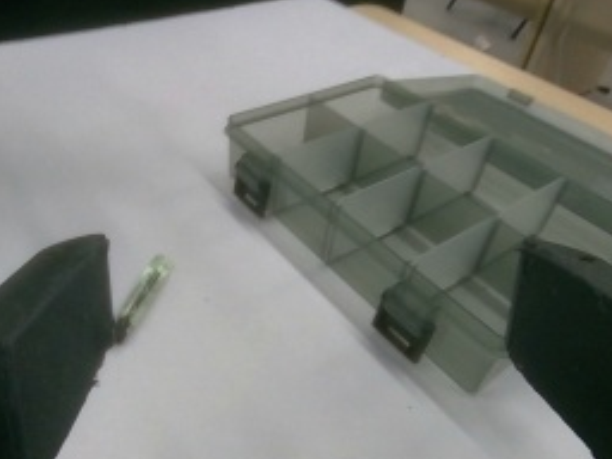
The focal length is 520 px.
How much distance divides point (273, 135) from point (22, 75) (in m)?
0.23

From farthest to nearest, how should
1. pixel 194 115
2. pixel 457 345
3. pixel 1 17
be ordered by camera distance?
pixel 1 17 > pixel 194 115 > pixel 457 345

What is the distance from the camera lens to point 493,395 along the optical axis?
0.23 metres

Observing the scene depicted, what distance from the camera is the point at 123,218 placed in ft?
0.95

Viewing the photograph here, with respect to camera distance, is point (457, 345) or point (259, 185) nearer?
point (457, 345)

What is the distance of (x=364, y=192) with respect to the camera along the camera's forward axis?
0.868ft

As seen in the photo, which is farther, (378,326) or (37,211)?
(37,211)

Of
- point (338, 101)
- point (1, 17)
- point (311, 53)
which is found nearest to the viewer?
point (338, 101)

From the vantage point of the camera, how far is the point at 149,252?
0.890 ft

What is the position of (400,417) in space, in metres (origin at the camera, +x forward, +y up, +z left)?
(0.218, -0.077, -0.038)

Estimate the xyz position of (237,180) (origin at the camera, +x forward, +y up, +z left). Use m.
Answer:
(0.302, 0.029, 0.040)

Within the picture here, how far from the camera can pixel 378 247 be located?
23.4 cm

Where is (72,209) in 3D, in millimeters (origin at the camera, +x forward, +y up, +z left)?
(290, 12, 135)

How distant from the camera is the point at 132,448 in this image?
19.1 cm

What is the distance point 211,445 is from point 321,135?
20.9 centimetres

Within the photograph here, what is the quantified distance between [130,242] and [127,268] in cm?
2.0

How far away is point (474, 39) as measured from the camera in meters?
2.44

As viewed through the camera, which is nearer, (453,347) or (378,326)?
(453,347)

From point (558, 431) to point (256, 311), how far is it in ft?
0.45

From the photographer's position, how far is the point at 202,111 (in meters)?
0.39

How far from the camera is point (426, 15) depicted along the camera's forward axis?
2.61 meters

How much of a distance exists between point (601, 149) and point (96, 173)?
362 mm
